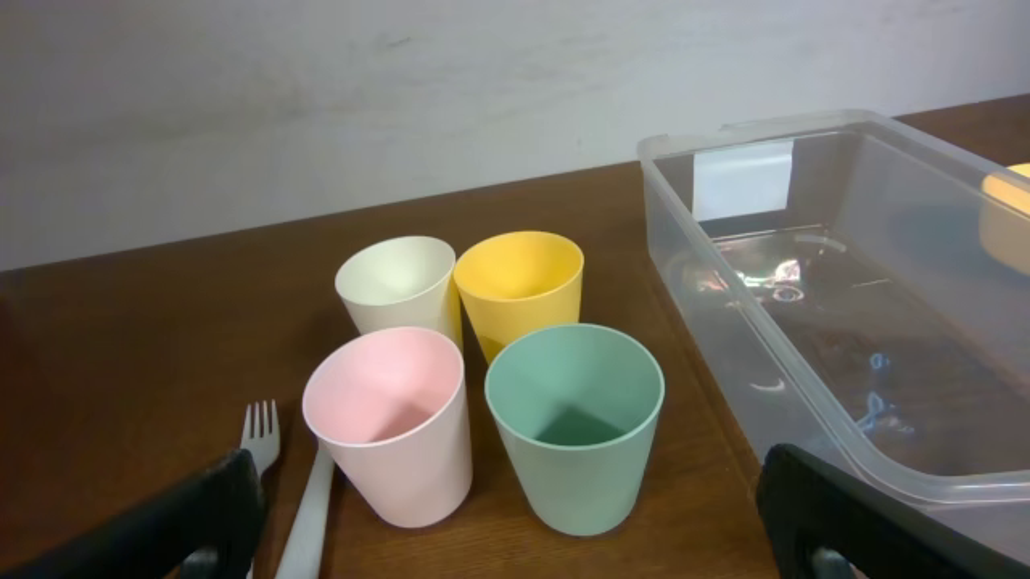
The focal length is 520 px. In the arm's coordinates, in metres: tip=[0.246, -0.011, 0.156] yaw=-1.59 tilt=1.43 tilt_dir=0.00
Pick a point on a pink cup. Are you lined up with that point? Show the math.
Pink cup: pixel (391, 422)
Spot straight below the gripper: below the picture
Gap right in the picture ≈ -0.087 m
Gap up in the picture ≈ 0.140 m
Picture right, in the arm's axes = (cos(yaw), sin(yaw)) = (cos(-1.59), sin(-1.59)) = (-0.019, -1.000)
Picture up, in the arm's axes = (-sin(yaw), cos(yaw)) = (1.000, -0.019)
Move = gap right × picture right + gap up × picture up = -0.087 × (-0.019, -1.000) + 0.140 × (1.000, -0.019) = (0.142, 0.084) m
New position = tip + move = (0.246, -0.011) + (0.142, 0.084) = (0.388, 0.073) m
Distance to move = √(0.142² + 0.084²) = 0.165 m
Lined up (within 0.02 m)? 0.165 ≥ 0.02, so no
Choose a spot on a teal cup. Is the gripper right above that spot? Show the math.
Teal cup: pixel (575, 422)
Spot straight below the gripper: below the picture
Gap right in the picture ≈ 0.014 m
Gap up in the picture ≈ 0.136 m
Picture right, in the arm's axes = (cos(yaw), sin(yaw)) = (cos(-1.59), sin(-1.59)) = (-0.019, -1.000)
Picture up, in the arm's axes = (-sin(yaw), cos(yaw)) = (1.000, -0.019)
Move = gap right × picture right + gap up × picture up = 0.014 × (-0.019, -1.000) + 0.136 × (1.000, -0.019) = (0.136, -0.017) m
New position = tip + move = (0.246, -0.011) + (0.136, -0.017) = (0.382, -0.028) m
Distance to move = √(0.136² + (-0.017)²) = 0.137 m
Lined up (within 0.02 m)? 0.137 ≥ 0.02, so no
